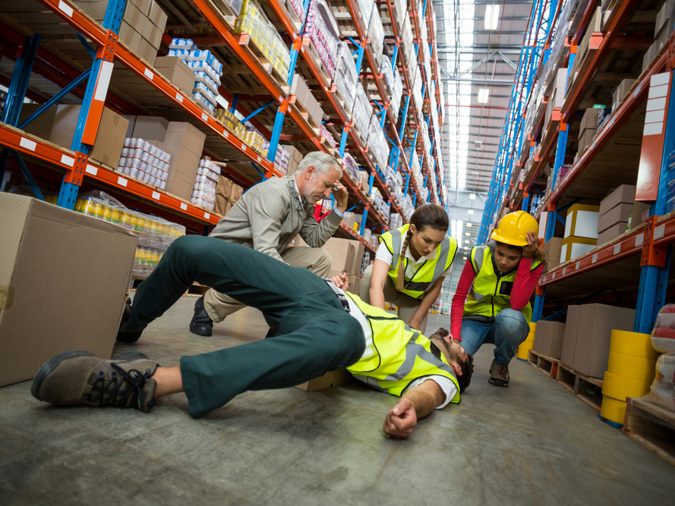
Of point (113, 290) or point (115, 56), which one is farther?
point (115, 56)

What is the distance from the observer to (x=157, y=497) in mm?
788

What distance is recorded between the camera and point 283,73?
5.32 metres

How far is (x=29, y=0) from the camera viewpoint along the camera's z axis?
9.28 ft

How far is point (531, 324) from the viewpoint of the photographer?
5398mm

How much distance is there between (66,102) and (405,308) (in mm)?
4813

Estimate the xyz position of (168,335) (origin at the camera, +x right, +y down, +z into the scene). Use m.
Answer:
(-1.03, 0.50, 2.42)

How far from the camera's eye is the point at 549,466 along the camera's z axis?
1.41 m

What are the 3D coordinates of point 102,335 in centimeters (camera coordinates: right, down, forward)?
(-93, 33, 155)

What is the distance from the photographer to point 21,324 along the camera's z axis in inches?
46.8

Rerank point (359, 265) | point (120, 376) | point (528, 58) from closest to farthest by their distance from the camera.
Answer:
point (120, 376), point (359, 265), point (528, 58)

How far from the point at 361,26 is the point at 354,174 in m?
2.71

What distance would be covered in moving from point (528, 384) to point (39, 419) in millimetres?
3305

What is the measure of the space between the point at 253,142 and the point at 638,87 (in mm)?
4162

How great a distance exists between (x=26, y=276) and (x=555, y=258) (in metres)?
5.11

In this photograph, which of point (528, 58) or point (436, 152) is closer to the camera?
point (528, 58)

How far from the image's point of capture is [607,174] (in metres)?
4.36

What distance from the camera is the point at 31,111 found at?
3686mm

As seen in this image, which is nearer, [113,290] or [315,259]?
[113,290]

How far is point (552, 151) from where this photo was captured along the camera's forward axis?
6.28 metres

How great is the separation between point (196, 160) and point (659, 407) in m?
4.31

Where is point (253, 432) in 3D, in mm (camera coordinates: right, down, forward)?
(-255, 539, 1206)

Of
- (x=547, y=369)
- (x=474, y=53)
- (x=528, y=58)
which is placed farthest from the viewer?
(x=474, y=53)
